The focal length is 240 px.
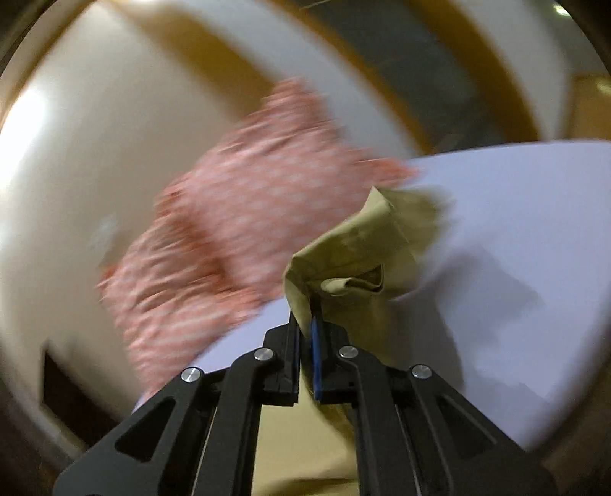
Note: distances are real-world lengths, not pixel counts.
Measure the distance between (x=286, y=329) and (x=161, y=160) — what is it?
68.6 centimetres

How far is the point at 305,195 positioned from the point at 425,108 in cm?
95.6

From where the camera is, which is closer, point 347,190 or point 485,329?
point 485,329

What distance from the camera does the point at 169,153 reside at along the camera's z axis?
0.560 meters

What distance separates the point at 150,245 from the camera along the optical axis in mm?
537

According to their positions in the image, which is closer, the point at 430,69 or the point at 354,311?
the point at 354,311

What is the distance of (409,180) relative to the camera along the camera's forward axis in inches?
16.21

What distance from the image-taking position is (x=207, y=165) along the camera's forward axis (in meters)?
0.488

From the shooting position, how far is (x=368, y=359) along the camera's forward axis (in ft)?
0.235

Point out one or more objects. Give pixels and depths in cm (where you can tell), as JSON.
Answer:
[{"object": "pants", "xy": [355, 248]}, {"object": "sheet", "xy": [535, 248]}, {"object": "dotted pillow", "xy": [229, 214], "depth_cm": 45.4}]

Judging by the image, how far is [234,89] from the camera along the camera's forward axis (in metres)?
0.540

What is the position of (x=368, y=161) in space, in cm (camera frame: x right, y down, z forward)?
(13.1, -17.7, 45.1)

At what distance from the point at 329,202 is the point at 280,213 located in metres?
0.090

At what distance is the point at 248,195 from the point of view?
17.30 inches

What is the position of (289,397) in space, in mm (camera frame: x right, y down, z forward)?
(-5, 47, 63)

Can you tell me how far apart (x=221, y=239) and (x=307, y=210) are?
0.212 m

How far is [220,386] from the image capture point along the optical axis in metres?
0.065

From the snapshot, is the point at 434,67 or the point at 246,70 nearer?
the point at 246,70
